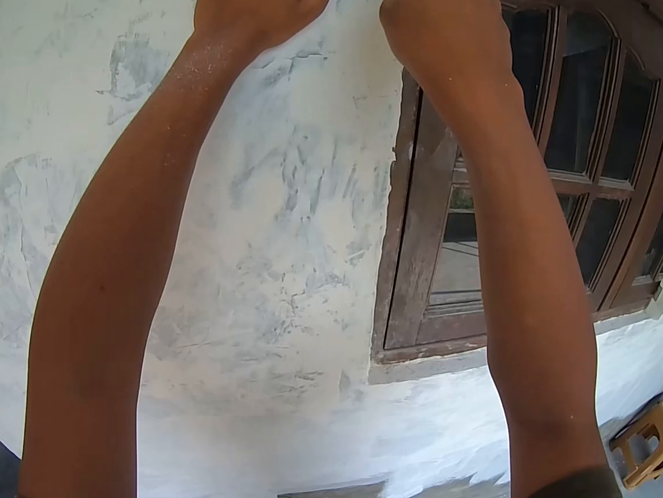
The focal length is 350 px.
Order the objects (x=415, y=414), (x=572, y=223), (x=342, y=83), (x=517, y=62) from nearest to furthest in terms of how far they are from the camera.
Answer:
1. (x=342, y=83)
2. (x=517, y=62)
3. (x=572, y=223)
4. (x=415, y=414)

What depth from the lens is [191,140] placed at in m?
0.204

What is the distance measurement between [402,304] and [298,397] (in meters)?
0.208

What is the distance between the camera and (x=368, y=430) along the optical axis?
0.588m

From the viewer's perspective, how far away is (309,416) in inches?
20.67

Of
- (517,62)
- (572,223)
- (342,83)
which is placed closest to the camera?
(342,83)

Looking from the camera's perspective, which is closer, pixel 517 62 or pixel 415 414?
pixel 517 62

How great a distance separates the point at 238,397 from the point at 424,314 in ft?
0.990

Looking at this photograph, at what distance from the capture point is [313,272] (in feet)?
1.269

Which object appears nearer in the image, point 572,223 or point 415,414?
point 572,223

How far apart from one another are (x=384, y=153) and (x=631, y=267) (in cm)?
64.7

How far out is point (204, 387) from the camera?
45.6cm

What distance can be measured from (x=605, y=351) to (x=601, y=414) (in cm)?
64.4

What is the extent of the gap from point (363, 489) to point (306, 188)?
84.7 centimetres

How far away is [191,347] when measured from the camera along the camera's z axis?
41.4cm

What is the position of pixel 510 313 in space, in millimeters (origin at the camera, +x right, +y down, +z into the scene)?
(109, 38, 194)

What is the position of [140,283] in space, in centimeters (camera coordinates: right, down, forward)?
(-11.2, 1.8, 18.5)

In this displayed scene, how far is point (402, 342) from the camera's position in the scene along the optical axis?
0.518 m

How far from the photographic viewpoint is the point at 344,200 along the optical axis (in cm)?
34.9

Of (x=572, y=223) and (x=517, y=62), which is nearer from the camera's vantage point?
(x=517, y=62)

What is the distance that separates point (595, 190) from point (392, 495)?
970 mm

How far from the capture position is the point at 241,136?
0.296 m

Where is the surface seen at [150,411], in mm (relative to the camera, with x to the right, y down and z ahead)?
(-293, 253, 468)
